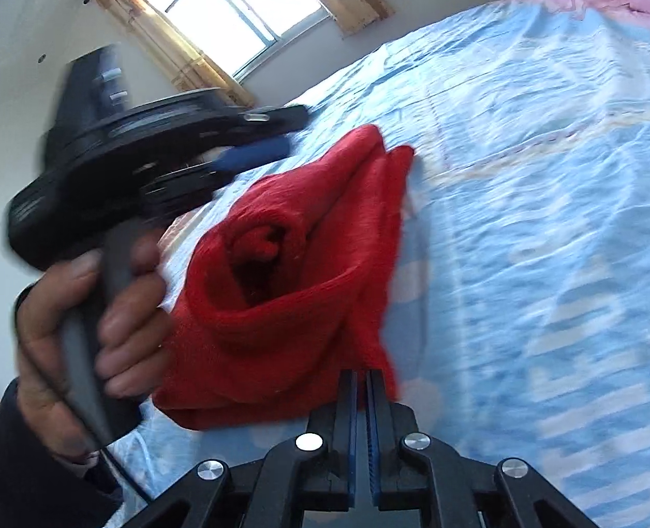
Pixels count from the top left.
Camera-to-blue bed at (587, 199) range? about 120 mm
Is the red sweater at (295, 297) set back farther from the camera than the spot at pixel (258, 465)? yes
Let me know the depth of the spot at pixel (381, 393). about 95 mm
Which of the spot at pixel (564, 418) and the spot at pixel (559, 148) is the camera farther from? the spot at pixel (559, 148)
